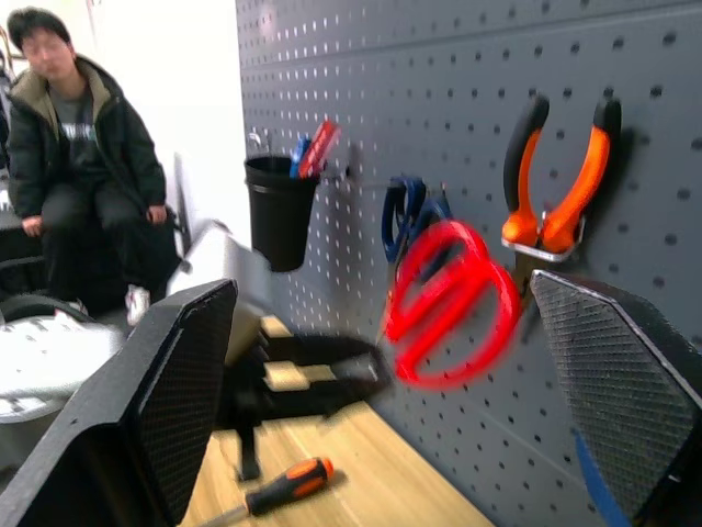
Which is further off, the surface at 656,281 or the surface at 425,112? That's the surface at 425,112.
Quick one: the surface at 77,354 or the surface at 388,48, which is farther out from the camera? It's the surface at 388,48.
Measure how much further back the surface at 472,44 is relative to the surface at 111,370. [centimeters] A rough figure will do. Looks like 24 cm.
